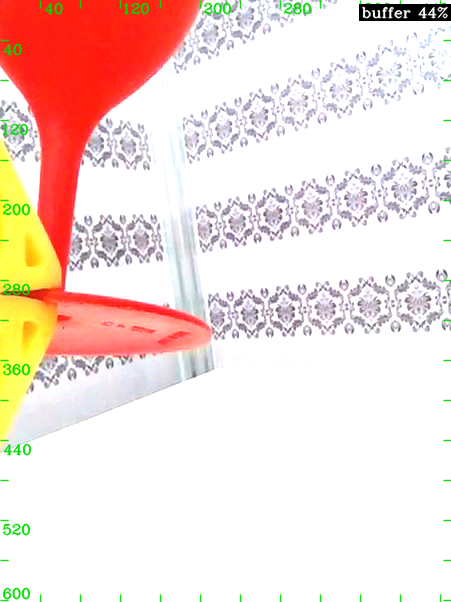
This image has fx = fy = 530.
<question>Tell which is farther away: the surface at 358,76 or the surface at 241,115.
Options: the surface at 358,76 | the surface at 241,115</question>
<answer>the surface at 241,115</answer>
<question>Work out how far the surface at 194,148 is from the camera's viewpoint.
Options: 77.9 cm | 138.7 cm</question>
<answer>77.9 cm</answer>
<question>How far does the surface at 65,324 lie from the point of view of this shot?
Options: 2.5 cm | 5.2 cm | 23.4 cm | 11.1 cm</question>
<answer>11.1 cm</answer>
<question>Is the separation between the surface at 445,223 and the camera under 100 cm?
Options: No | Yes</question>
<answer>Yes</answer>
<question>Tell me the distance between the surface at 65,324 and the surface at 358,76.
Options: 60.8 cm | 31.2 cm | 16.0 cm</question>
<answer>60.8 cm</answer>
